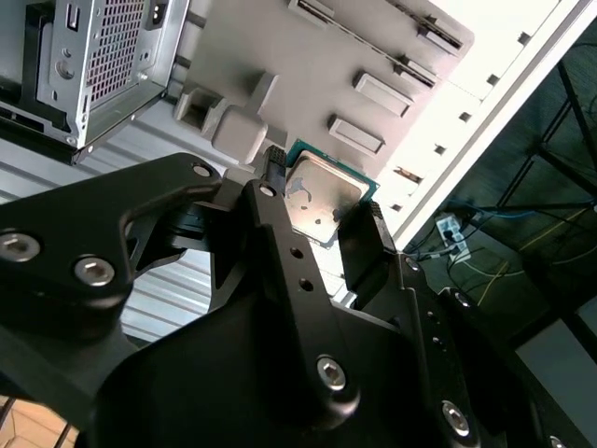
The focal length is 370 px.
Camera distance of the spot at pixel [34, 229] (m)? 0.07 m
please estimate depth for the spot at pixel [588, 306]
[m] 1.18 m
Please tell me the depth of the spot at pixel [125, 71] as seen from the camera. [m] 0.28 m
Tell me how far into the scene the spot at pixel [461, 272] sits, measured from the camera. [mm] 1540 mm
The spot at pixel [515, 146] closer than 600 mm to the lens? No
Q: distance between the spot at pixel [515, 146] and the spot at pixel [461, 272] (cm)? 55 cm
